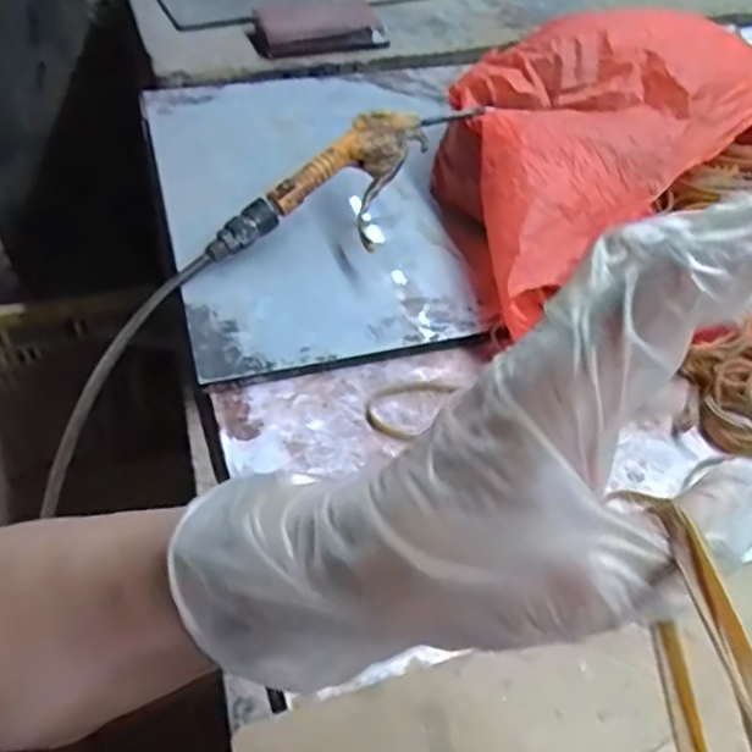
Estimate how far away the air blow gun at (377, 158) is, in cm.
55.3
